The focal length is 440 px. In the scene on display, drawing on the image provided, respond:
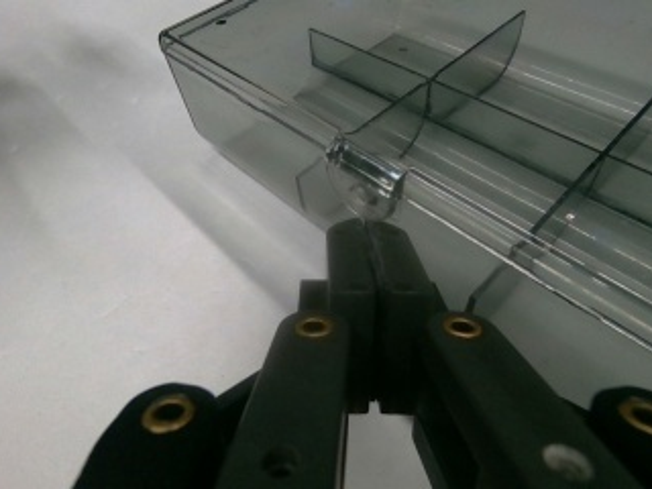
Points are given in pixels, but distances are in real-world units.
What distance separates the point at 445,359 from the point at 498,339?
0.01m

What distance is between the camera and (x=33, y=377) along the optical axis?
0.12m

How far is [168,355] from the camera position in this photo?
0.406ft

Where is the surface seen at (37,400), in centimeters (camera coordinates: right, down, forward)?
(-7.8, 4.2, 12.0)

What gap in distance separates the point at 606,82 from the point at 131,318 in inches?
7.34

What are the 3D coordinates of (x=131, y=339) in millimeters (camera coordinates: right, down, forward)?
(-56, 27, 128)

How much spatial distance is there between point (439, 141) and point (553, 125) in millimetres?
44

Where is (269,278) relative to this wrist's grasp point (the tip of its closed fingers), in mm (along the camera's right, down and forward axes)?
(-26, 4, 24)

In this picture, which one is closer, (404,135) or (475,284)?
(475,284)

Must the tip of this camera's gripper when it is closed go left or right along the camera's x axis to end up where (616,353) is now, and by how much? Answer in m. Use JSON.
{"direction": "right", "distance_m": 0.064}

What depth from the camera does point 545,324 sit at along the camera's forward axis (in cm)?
11.8

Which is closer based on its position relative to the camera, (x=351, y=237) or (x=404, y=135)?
(x=351, y=237)

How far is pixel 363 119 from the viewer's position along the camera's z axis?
0.588 ft

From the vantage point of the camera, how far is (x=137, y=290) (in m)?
0.14

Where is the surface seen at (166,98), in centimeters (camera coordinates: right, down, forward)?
(-7.4, -6.8, 20.5)

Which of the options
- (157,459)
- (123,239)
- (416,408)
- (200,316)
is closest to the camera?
(157,459)

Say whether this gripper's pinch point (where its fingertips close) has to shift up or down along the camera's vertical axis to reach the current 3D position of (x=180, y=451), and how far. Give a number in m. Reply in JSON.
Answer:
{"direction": "down", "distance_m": 0.017}

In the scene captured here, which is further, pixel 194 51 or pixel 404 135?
pixel 404 135

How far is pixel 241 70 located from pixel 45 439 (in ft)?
0.43

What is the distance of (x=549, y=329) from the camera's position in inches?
4.59

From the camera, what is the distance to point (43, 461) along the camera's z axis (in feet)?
0.36

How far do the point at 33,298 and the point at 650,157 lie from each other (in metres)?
0.21

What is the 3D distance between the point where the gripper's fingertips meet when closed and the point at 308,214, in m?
0.04

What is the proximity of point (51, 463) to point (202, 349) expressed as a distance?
0.04 m

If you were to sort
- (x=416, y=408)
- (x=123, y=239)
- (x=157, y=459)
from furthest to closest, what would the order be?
1. (x=123, y=239)
2. (x=416, y=408)
3. (x=157, y=459)

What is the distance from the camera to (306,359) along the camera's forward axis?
0.06 m

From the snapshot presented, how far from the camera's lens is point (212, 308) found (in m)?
0.13
